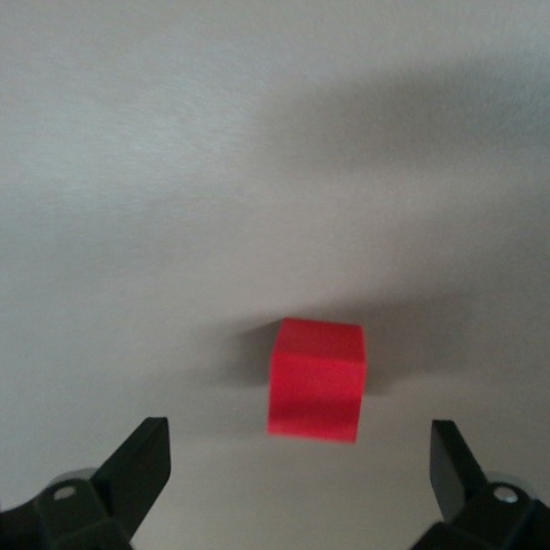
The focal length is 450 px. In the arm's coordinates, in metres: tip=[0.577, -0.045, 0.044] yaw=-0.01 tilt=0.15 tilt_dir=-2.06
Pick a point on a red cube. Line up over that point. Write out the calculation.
Red cube: pixel (319, 358)
Spot straight below the gripper: (301, 444)
Offset right in the picture ≈ 0.008 m
Offset up in the picture ≈ 0.035 m
Picture right, in the arm's axes = (cos(yaw), sin(yaw)) = (cos(-0.01), sin(-0.01)) = (1.000, -0.010)
Picture up, in the arm's axes = (-sin(yaw), cos(yaw)) = (0.010, 1.000)
Move = offset right × picture right + offset up × picture up = 0.008 × (1.000, -0.010) + 0.035 × (0.010, 1.000) = (0.008, 0.035) m
Target = tip + move = (0.577, -0.045) + (0.008, 0.035) = (0.585, -0.010) m
Distance to move = √(0.008² + 0.035²) = 0.036 m
Lined up before the move (within 0.02 m)? 0.036 ≥ 0.02, so no
